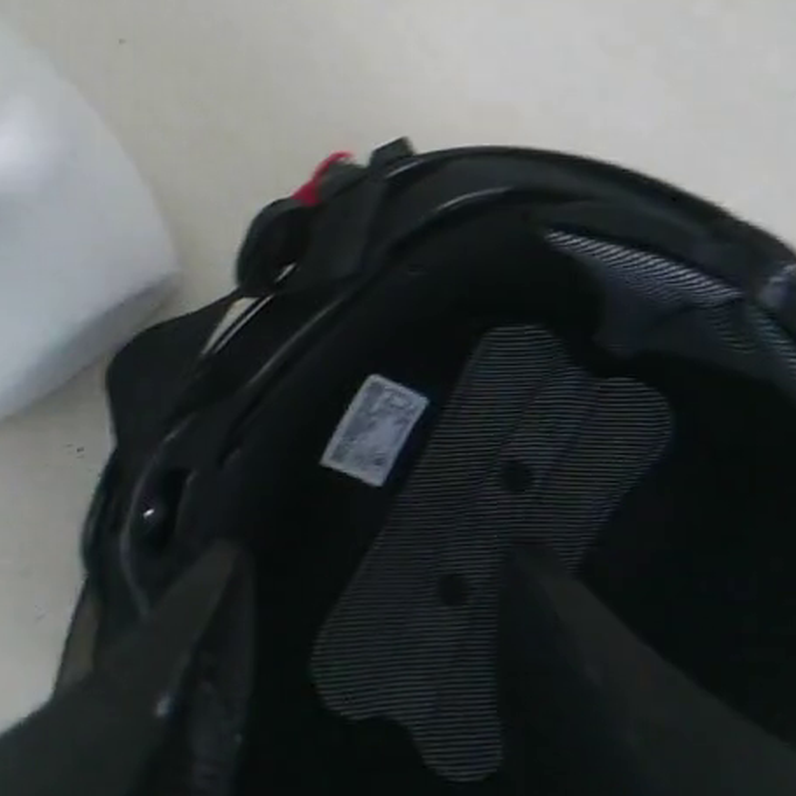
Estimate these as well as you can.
Is there more horizontal room between the helmet and the right edge of the photo than between it and the left edge?
Answer:
No.
Relative to the helmet, which way, right or left in the camera view, is the gripper's sideways misalignment?
Answer:
Left.
